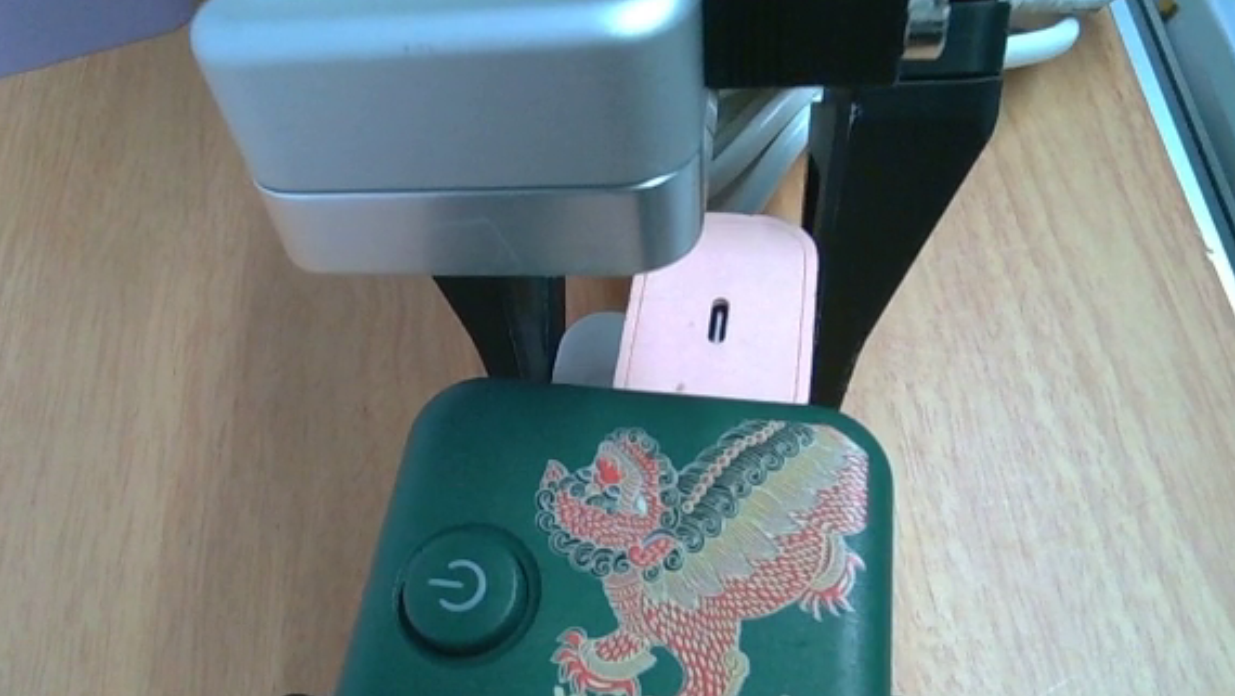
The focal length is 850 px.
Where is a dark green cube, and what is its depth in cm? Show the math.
Pixel: (627, 671)
Edges: (353, 640), (889, 693)
Span in pixels = √((889 - 353)² + (693 - 640)²) = 539 px
Actual span ≈ 5.4 cm
Depth = focal length · actual span / span in pixels = 850 · 5.4 / 539 = 8.5 cm
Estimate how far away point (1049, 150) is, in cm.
22.2
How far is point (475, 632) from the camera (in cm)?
8.4
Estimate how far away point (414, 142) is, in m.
0.07
